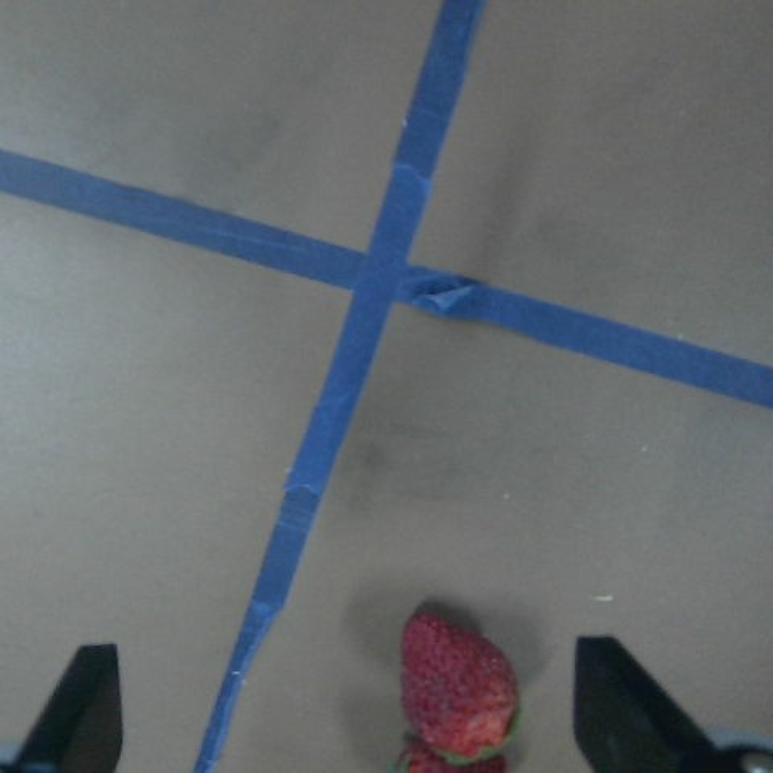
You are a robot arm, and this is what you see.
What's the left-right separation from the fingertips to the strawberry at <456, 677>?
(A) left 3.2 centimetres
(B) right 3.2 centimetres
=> (B) right 3.2 centimetres
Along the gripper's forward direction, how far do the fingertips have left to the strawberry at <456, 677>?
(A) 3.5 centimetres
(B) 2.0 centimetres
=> (A) 3.5 centimetres
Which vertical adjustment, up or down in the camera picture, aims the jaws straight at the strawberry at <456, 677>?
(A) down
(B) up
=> (A) down
